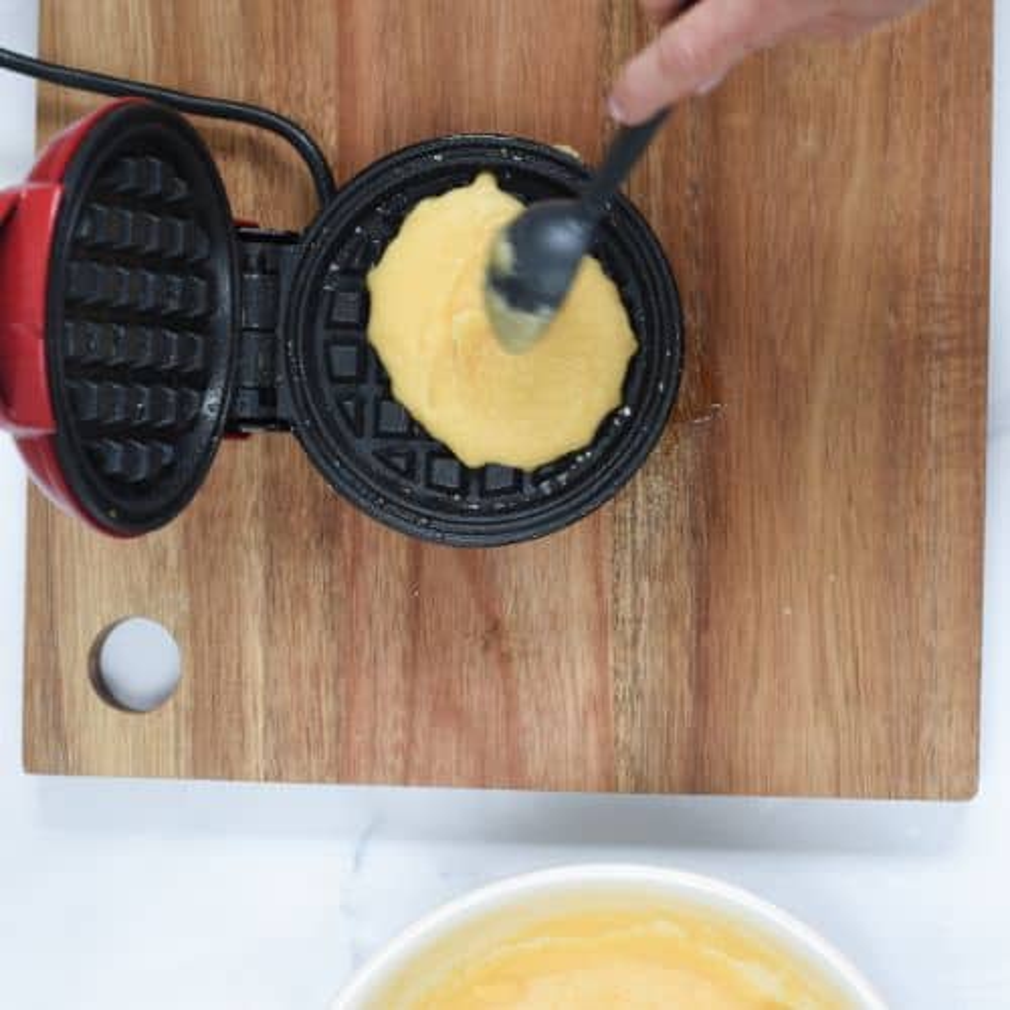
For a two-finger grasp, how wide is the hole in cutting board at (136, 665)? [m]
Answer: 0.03 metres
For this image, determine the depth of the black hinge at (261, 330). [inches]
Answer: 24 inches
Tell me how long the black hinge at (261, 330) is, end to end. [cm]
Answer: 6 centimetres
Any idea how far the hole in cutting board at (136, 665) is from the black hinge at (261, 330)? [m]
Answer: 0.13 metres
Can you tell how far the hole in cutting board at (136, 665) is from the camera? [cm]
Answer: 65 centimetres
